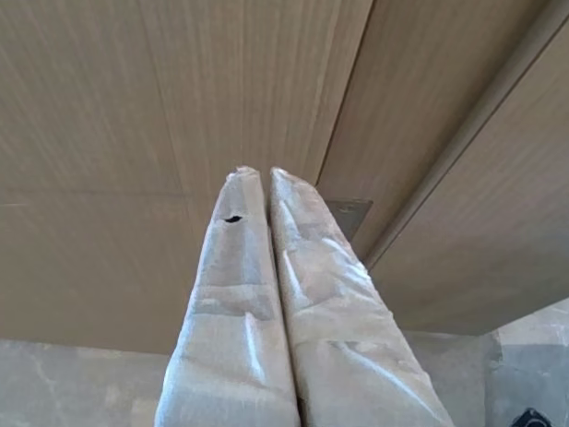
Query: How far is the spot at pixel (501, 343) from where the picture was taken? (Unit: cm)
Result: About 71.2 cm from the camera.
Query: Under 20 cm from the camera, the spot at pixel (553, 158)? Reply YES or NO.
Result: NO
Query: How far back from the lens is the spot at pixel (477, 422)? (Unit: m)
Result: 0.679 m.
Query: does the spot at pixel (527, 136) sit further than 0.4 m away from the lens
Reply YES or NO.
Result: NO
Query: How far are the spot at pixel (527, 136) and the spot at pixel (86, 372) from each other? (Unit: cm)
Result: Around 55.4 cm.
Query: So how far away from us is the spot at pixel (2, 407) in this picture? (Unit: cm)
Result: It's roughly 64.9 cm from the lens.
